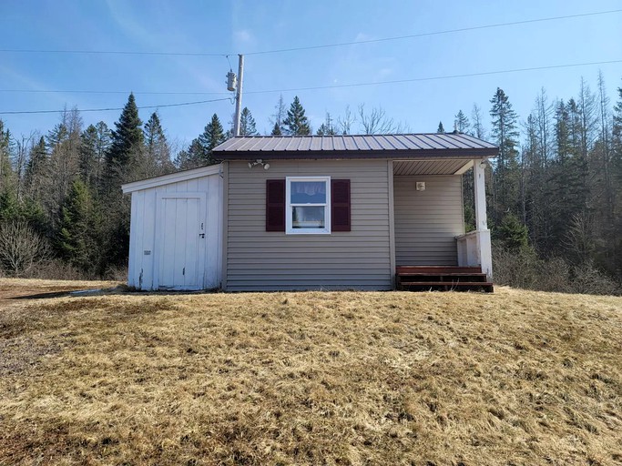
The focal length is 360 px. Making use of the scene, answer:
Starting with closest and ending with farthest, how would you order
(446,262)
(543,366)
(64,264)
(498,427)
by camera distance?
(498,427) → (543,366) → (446,262) → (64,264)

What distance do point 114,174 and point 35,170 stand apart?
6.82 m

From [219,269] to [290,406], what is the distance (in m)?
5.00

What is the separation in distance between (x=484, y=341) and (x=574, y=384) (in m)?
0.89

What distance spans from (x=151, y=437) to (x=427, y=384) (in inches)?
85.4

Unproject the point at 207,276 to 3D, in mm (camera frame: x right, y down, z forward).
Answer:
(-2146, 894, 7406)

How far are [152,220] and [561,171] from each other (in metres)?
26.4

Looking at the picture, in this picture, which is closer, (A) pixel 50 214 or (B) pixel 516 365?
(B) pixel 516 365

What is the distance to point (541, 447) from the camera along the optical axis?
7.79 feet

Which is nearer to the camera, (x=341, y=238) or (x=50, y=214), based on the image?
(x=341, y=238)

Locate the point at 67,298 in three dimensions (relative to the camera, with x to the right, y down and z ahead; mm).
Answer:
(-4250, 1138, 6262)

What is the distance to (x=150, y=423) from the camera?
2.47m

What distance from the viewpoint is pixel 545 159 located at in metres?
26.4

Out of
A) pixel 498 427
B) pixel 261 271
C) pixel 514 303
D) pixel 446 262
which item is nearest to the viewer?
pixel 498 427

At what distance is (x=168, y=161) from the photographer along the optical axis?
1054 inches

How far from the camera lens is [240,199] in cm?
723

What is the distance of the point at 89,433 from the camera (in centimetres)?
236

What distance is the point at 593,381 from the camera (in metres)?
3.26

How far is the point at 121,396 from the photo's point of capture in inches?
112

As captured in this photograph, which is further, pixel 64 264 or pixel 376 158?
pixel 64 264

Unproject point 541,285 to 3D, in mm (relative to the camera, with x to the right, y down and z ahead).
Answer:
(10451, 2375, 16250)

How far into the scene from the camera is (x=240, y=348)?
377cm

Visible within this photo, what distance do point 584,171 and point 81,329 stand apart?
2873 cm
